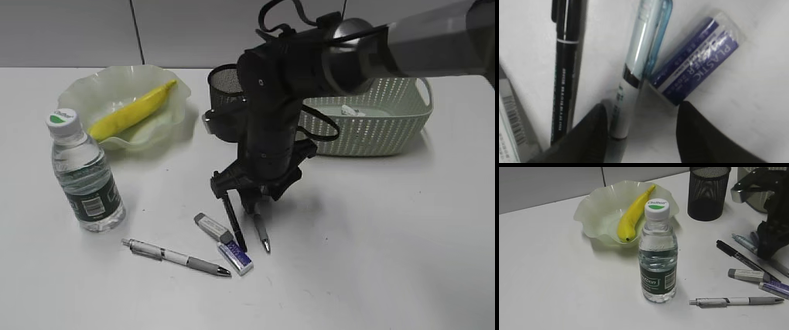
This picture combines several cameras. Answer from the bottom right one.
* **measured depth of the bottle at (658,262):** 36.3 cm
* **the bottle at (658,262) width across:** 5.5 cm
